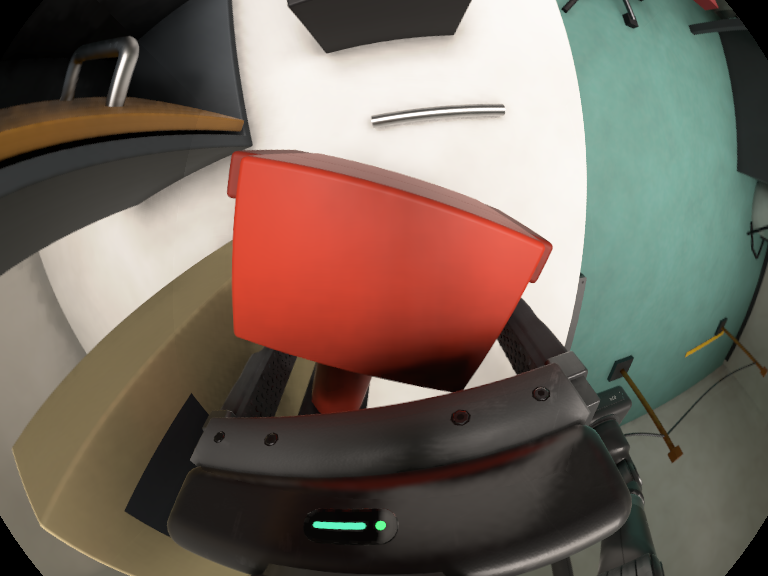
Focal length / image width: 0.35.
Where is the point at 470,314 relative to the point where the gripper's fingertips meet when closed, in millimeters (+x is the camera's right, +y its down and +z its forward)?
(27, -8, -75)

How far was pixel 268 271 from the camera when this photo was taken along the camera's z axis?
0.245 ft

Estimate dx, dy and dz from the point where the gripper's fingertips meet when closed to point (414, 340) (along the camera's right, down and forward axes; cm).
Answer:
(1.0, 0.1, -7.0)

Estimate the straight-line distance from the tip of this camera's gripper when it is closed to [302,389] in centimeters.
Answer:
11.4

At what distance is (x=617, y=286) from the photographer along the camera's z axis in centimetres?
117.0

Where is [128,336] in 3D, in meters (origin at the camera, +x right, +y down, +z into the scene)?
(-0.140, 0.026, 0.098)

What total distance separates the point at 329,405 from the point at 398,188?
4.75 inches

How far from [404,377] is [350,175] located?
6.8cm

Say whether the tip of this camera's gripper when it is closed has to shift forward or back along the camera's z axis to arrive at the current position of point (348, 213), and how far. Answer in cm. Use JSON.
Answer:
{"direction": "back", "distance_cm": 8.8}

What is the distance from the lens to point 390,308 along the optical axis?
0.258 feet

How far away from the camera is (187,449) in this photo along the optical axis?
0.082 metres

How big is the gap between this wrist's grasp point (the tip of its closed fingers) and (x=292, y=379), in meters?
0.102

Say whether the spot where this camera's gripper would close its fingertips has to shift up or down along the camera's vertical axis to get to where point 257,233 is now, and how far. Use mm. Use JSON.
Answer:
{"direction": "up", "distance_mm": 31}

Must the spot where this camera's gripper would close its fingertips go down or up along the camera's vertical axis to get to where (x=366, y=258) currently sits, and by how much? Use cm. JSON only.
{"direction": "up", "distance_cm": 2.4}

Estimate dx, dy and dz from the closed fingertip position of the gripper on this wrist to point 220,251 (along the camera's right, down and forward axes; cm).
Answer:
(-15.6, -5.1, 7.1)

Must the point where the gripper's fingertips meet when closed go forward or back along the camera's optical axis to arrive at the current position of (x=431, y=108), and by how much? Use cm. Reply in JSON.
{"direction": "forward", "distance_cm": 3.9}

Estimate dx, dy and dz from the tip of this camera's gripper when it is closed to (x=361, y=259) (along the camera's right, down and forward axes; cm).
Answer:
(-0.5, -2.3, -8.2)

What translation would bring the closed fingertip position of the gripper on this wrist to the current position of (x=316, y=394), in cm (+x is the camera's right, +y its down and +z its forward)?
(-3.7, 4.4, -1.3)

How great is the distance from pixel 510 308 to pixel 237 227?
8.5cm

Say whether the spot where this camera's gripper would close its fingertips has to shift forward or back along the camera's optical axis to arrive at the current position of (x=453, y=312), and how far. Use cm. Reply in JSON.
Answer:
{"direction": "back", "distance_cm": 7.6}
